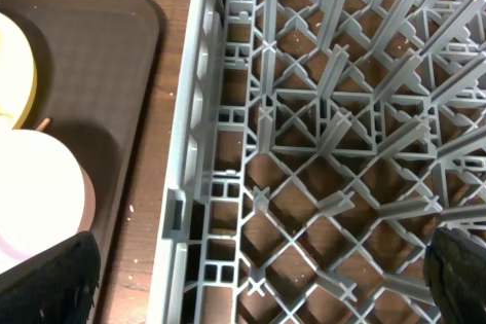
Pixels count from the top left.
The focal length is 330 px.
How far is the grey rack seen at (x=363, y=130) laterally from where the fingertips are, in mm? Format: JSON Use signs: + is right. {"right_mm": 94}
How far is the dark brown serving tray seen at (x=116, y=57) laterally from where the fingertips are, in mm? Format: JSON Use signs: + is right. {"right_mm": -145}
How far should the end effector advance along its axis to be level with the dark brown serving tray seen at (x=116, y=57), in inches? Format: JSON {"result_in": 10.6}
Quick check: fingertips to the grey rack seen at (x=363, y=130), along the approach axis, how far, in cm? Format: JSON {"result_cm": 20.5}
